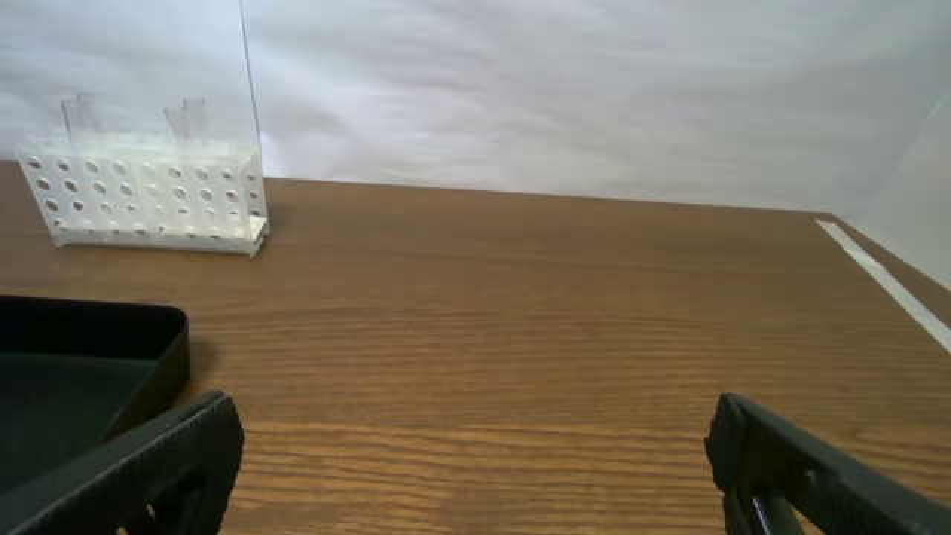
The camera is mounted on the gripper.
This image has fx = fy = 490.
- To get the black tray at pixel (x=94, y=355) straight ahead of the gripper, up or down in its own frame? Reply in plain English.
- In gripper coordinates, the vertical direction toward the black tray at pixel (x=94, y=355) is down.
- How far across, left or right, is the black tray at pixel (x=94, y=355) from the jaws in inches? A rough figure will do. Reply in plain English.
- The left/right gap between the gripper fingers and the black tray at pixel (x=94, y=355) measures 11 inches left.
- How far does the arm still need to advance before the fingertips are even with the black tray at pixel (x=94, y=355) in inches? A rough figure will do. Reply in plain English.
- Along the tool axis, the black tray at pixel (x=94, y=355) sits beyond the tool tip by 8 inches.
